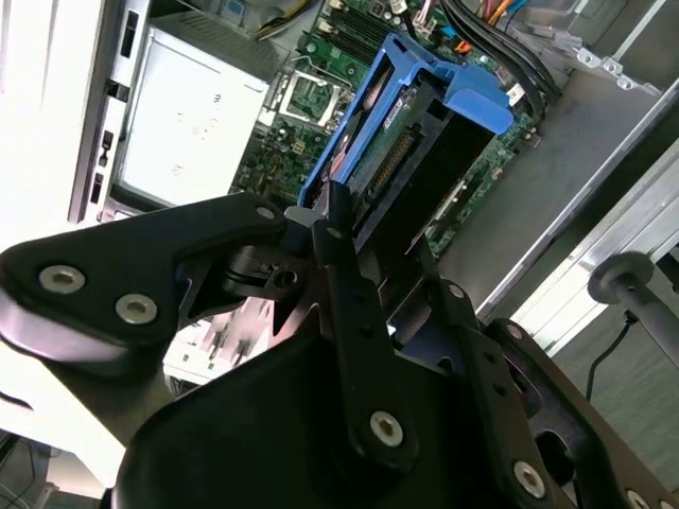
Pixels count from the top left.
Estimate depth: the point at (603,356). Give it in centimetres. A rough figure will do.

46 centimetres

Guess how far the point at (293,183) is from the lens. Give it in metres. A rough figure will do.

0.46 metres

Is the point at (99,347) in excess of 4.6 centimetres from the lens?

yes

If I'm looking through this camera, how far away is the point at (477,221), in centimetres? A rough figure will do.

46 centimetres

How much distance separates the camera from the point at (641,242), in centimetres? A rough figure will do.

53 centimetres

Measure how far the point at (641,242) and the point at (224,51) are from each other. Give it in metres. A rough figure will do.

0.53 metres

